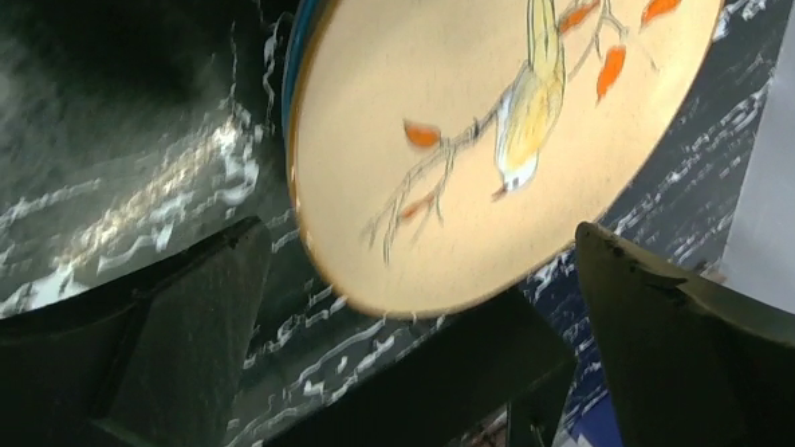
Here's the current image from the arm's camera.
Q1. Project the fingertip-to-plate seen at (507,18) vector onto the approach axis: how long is it? Report lengths in centimeters. A rough figure will do.
A1. Approximately 6 cm.

Q2. Which way is the plate from the gripper, left or right?
A2. I'd say right.

